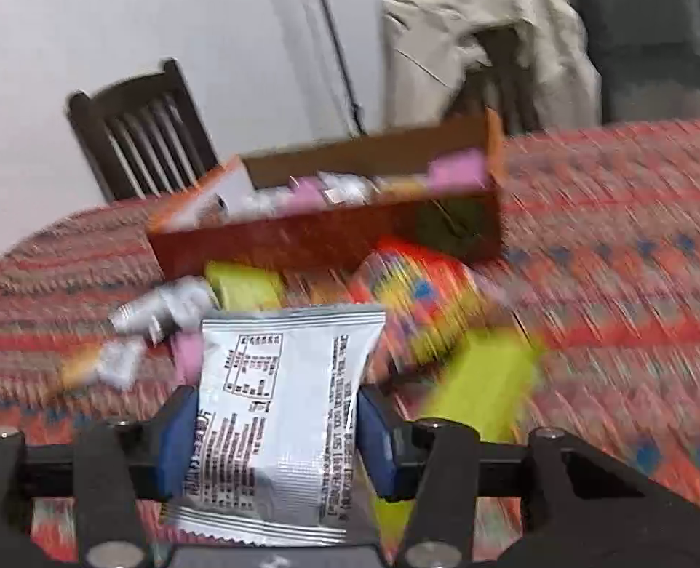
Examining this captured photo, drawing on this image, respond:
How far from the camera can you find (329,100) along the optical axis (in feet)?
6.679

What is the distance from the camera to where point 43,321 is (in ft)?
1.751

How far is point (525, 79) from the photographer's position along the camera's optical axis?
1208 millimetres

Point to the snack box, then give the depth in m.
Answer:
(327, 219), 0.430 m

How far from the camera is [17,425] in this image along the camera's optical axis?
361mm

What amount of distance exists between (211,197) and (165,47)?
91.5 cm

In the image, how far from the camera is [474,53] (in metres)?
1.215

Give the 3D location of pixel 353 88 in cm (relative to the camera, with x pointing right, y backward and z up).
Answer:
(2.5, -194.8, 73.3)

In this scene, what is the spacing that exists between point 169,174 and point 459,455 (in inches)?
48.82

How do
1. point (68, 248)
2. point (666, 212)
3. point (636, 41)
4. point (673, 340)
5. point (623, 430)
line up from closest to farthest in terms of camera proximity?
1. point (623, 430)
2. point (673, 340)
3. point (666, 212)
4. point (68, 248)
5. point (636, 41)

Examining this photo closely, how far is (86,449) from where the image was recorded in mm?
82

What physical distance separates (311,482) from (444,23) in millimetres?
1293

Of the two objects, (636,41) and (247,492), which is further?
(636,41)

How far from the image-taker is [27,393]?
15.88 inches

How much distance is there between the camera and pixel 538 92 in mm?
1201

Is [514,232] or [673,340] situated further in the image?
[514,232]

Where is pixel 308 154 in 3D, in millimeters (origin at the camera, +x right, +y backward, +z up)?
(-49, -641, 156)

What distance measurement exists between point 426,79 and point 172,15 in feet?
2.325
